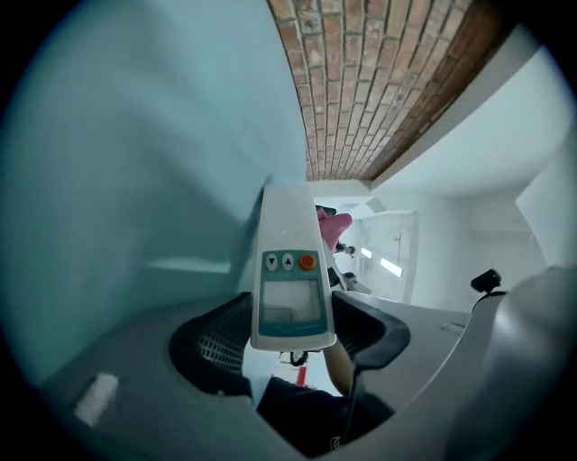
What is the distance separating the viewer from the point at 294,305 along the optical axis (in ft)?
0.26

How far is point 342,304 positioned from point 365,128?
0.84 m

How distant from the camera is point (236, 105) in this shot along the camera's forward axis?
0.10m

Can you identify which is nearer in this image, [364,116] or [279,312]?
[279,312]

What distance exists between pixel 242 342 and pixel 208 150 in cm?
12.7

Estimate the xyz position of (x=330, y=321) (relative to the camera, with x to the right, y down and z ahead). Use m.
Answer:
(0.024, 0.060, 0.073)

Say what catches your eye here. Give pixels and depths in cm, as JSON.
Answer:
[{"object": "remote control", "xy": [288, 271], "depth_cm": 9.1}, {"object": "orange button", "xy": [306, 262], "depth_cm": 9.3}]

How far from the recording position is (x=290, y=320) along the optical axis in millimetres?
75

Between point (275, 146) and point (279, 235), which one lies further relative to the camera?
point (275, 146)

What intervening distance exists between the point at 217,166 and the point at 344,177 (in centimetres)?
148.8

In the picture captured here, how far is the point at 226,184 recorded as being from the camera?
9.8 cm

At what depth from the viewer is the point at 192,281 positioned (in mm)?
64

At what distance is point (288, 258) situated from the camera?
95mm

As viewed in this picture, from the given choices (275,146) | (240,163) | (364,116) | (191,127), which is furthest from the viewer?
(364,116)

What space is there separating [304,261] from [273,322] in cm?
4.5

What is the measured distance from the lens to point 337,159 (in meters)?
0.97

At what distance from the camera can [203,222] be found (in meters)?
0.07

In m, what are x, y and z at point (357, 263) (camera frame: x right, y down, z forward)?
(1.854, 1.057, 3.575)
